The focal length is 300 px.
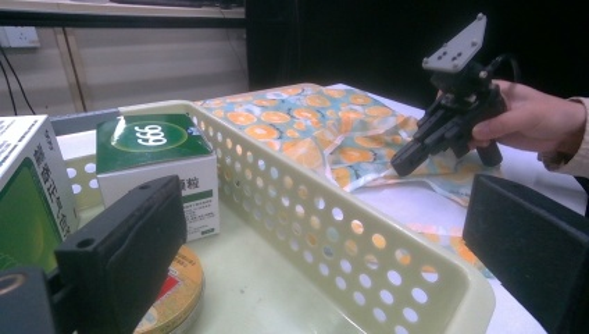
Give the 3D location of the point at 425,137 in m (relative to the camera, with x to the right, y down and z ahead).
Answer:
(0.149, -0.034, 0.342)

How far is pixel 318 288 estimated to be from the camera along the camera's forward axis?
217 mm

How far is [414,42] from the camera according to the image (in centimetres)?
90.3

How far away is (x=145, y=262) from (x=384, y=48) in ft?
3.625

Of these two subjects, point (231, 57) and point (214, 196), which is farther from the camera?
point (231, 57)

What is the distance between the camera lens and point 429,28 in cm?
84.9

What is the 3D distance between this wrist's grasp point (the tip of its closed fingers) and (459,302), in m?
0.087

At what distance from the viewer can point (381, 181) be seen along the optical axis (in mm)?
356

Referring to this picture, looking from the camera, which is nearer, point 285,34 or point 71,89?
point 71,89

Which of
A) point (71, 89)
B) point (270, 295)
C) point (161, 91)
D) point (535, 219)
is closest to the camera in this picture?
point (535, 219)

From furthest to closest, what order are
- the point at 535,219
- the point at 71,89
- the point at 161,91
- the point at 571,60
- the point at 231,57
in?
the point at 231,57, the point at 161,91, the point at 71,89, the point at 571,60, the point at 535,219

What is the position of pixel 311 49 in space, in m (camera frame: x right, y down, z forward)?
(0.081, -0.559, 1.428)

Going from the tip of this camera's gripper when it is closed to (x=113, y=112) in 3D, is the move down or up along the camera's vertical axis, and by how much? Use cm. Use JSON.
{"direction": "up", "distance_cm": 5.5}

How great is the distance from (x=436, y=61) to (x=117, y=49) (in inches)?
56.33

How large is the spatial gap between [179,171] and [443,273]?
173 mm

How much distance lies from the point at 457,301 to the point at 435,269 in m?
0.017

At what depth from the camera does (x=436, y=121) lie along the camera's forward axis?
34.3 centimetres

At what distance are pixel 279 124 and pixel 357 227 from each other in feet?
1.017

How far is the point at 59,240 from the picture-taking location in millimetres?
201

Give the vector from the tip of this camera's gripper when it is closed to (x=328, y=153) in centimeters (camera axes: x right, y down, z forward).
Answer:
(3.5, -2.5, 29.0)

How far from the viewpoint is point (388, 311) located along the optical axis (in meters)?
0.176

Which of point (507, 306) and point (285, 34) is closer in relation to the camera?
point (507, 306)

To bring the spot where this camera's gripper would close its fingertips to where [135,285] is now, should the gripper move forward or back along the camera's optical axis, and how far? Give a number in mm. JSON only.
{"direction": "back", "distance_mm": 46}

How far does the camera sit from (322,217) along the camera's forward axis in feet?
0.647

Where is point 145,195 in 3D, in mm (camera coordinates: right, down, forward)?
(-39, 7, 78)

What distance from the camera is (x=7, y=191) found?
14.9cm

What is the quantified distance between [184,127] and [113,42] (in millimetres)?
1355
